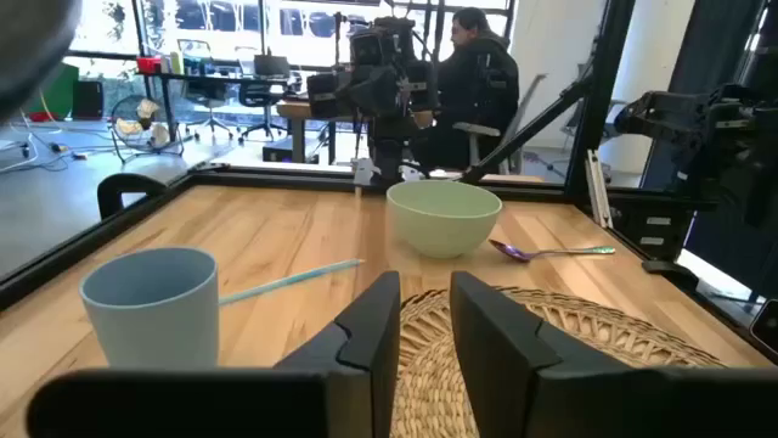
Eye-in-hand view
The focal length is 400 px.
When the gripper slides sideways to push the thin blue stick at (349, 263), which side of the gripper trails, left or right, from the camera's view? right
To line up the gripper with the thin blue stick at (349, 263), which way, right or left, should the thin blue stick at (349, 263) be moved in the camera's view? right
